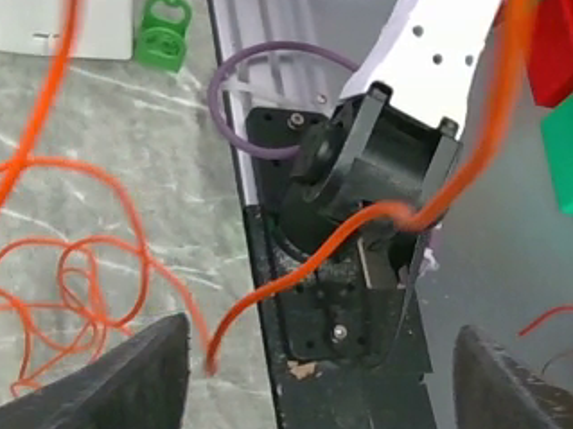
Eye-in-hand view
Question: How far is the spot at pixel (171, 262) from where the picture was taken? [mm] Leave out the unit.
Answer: 475

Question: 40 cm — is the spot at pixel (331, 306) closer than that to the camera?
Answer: no

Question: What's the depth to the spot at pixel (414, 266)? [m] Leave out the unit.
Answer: 0.511

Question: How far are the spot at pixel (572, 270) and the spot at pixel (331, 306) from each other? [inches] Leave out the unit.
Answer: 9.9

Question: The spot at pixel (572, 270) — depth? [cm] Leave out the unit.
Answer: 60.4

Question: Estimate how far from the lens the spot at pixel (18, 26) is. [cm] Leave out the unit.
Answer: 48.4

